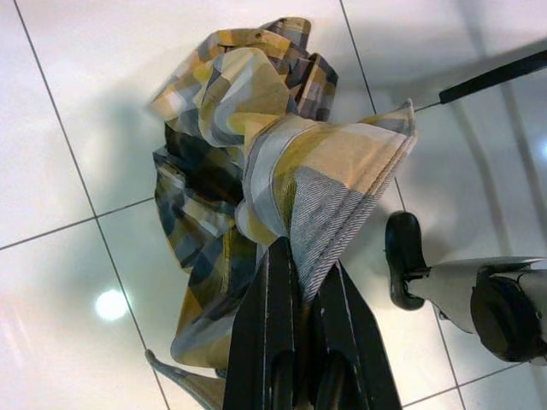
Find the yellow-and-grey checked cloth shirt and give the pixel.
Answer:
(256, 162)

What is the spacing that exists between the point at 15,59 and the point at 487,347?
2.861 feet

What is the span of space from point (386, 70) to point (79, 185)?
0.64 m

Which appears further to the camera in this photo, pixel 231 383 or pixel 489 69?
pixel 489 69

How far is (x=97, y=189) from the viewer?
663mm

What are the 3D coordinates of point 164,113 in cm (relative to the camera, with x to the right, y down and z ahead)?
(-20.7, -17.0, 63.5)

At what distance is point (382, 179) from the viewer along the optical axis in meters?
0.08

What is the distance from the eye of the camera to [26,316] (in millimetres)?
665

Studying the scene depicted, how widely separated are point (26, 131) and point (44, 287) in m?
0.30

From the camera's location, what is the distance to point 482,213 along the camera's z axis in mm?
713

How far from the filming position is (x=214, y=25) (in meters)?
0.66

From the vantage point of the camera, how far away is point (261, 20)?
0.66 metres

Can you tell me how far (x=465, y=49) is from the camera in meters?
0.70

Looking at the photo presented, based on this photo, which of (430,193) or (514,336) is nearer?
(514,336)

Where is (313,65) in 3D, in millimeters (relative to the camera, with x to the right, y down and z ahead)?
(62, -242, 595)

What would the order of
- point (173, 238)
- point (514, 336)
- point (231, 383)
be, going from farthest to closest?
point (173, 238)
point (514, 336)
point (231, 383)

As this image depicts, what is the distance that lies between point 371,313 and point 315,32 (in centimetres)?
70.2

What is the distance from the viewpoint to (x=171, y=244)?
2.148 ft
